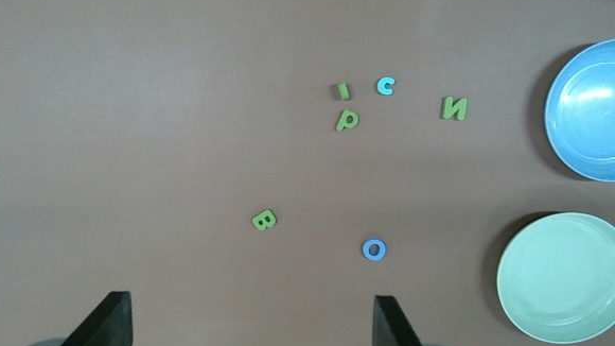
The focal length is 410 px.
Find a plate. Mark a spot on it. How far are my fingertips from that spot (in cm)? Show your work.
Where the fingertips would meet: at (253, 315), depth ≈ 16.4 cm
Plate: at (580, 99), depth ≈ 58.5 cm
Ahead = object depth - fingertip depth = 58.5 - 16.4 = 42.1 cm
Right of the fingertips ≈ 44.3 cm
Down from the fingertips ≈ -14.9 cm
Total distance = √(ahead² + right² + down²) = √(42.1² + 44.3² + (-14.9)²) = 62.9 cm
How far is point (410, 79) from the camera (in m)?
0.59
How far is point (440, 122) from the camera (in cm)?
60.1
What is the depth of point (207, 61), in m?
0.60
